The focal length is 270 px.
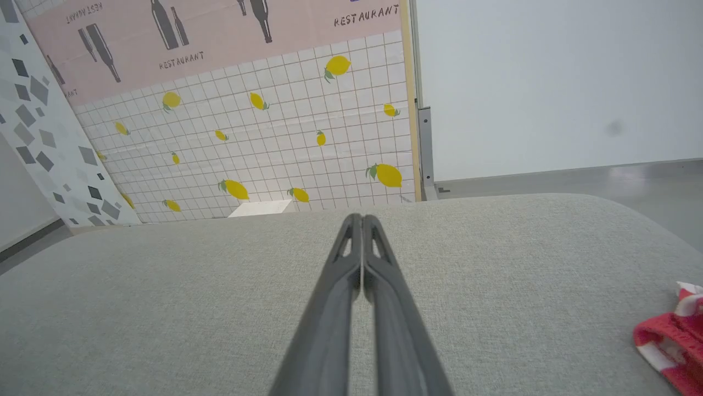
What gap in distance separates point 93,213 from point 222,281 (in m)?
1.314

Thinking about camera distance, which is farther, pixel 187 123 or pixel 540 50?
pixel 187 123

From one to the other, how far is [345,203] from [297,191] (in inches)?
6.56

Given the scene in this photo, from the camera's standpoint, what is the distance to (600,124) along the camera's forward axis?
2.646 ft

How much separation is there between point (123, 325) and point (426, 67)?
896 millimetres

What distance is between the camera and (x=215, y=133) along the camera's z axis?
0.873 metres

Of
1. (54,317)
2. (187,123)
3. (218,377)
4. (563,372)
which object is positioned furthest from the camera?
(187,123)

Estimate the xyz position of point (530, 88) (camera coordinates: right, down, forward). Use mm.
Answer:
(538, -324, 801)

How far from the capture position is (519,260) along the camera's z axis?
26.8cm

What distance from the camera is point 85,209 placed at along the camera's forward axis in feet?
3.824

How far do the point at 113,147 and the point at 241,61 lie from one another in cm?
63.9

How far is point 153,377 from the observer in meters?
0.218

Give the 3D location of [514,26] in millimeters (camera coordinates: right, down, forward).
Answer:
(454, -473, 736)

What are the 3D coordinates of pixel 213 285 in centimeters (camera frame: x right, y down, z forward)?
(-15.6, 10.1, 30.6)

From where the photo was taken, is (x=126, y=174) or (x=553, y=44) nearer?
(x=553, y=44)

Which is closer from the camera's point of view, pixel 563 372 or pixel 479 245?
pixel 563 372

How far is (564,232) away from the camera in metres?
0.295

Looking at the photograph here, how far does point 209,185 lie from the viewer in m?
0.982

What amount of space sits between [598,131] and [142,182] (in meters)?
1.592

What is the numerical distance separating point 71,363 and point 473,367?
0.359 m

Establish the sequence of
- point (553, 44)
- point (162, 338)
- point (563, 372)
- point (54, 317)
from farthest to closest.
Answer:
point (553, 44) → point (54, 317) → point (162, 338) → point (563, 372)

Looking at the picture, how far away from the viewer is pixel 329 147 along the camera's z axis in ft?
2.699

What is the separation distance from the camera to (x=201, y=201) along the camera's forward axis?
102.3cm
